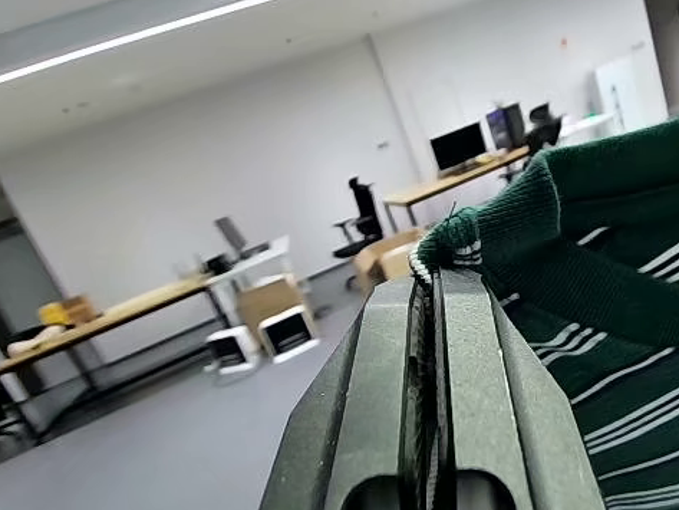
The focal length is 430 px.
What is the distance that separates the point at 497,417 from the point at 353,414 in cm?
2.0

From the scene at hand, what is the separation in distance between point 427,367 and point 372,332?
0.038 ft

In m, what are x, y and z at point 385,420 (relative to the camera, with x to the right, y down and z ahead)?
(0.007, 0.023, 0.061)

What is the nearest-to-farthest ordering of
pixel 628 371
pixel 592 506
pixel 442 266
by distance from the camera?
pixel 592 506
pixel 442 266
pixel 628 371

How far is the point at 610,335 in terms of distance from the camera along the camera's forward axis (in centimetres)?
11.8

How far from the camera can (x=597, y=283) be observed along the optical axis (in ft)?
0.370

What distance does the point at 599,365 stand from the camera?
12.8 centimetres

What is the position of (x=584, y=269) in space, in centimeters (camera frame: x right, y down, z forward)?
(6.7, 0.4, 11.2)

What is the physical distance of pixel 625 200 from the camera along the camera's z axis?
11.2 centimetres

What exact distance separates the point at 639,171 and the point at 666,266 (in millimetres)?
32

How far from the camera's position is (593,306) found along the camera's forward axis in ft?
0.377

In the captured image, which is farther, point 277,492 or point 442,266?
point 442,266

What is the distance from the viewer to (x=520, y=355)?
0.066 m

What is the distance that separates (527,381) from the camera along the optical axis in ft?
0.203

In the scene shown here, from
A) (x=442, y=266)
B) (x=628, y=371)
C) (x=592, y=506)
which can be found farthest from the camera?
(x=628, y=371)

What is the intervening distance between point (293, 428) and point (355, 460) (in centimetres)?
1.1

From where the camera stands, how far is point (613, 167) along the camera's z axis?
110 mm

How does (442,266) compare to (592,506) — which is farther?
(442,266)

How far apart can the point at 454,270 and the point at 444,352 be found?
1.16 inches

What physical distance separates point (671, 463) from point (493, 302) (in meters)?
0.148

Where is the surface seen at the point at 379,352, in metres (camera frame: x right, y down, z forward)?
(0.007, 0.016, 0.071)

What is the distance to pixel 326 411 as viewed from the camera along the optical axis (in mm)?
64
